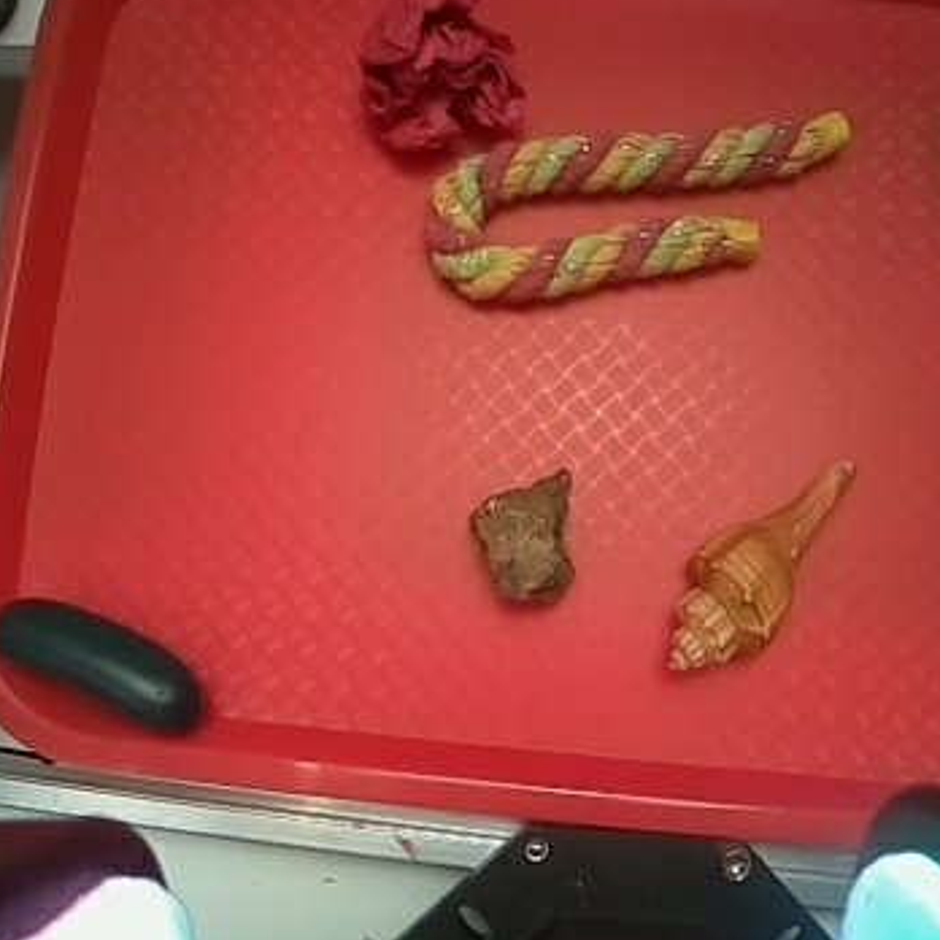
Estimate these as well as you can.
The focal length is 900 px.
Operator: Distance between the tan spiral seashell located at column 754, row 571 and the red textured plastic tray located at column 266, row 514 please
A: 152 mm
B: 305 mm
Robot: A
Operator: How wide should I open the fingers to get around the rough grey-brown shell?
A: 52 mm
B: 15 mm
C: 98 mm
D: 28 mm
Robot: D
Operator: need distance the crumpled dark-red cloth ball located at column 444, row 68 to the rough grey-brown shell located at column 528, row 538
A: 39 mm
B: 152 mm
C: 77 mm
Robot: B
